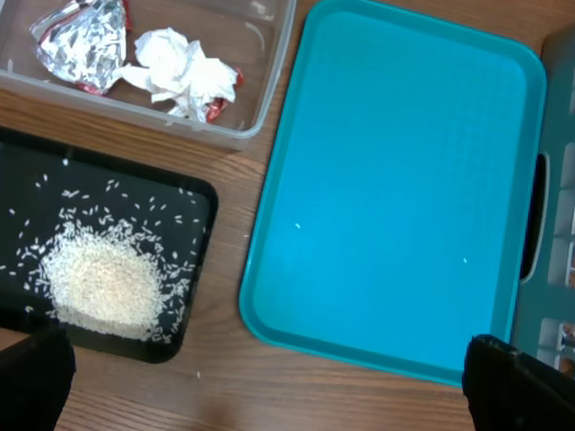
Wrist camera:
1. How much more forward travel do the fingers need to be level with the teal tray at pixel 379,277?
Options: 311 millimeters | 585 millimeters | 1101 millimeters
311 millimeters
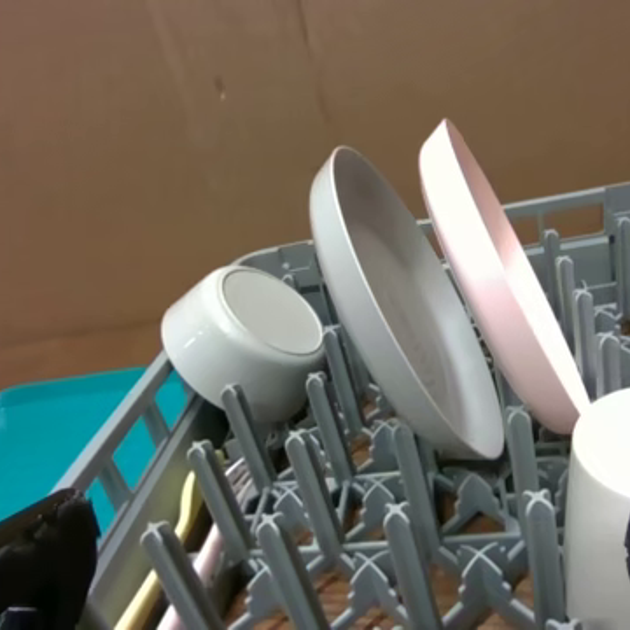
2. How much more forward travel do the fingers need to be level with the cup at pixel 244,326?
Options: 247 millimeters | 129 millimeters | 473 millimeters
247 millimeters
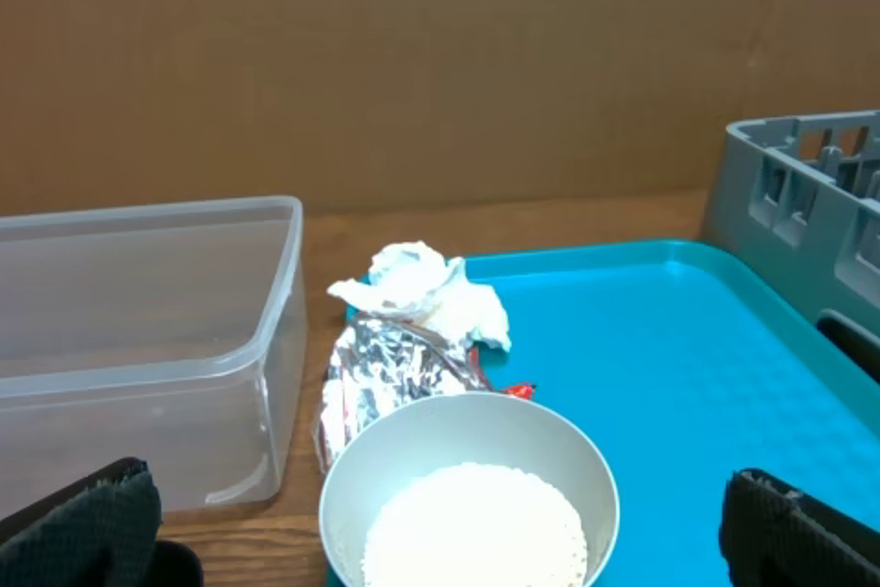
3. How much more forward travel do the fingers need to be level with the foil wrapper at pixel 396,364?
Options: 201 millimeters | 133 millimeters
201 millimeters
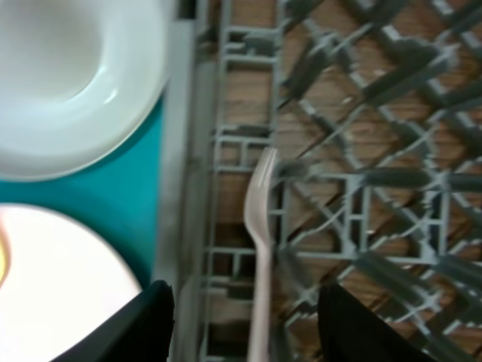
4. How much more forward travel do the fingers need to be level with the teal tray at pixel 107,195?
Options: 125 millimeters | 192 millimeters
125 millimeters
